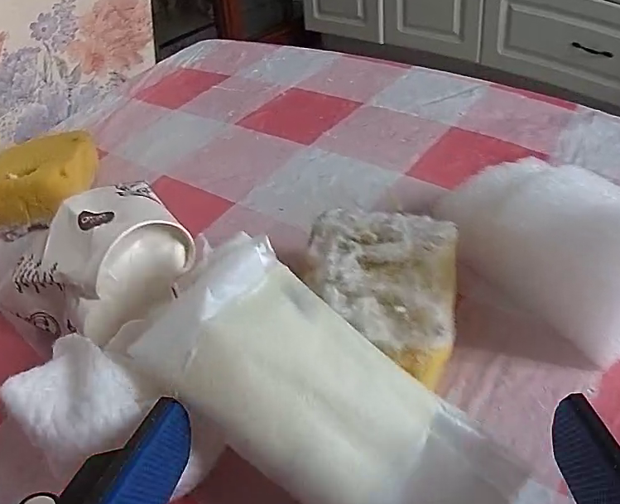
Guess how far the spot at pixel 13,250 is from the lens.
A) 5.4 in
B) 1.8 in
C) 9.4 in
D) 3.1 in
C)
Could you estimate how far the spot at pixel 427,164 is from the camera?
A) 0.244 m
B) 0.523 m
A)
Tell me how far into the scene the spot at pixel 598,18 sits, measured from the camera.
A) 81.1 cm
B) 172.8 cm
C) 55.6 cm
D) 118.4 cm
D)
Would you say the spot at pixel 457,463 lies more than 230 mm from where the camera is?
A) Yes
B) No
B)
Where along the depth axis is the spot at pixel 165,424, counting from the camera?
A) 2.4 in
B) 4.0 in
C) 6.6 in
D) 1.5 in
B)
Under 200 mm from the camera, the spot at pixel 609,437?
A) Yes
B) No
A)
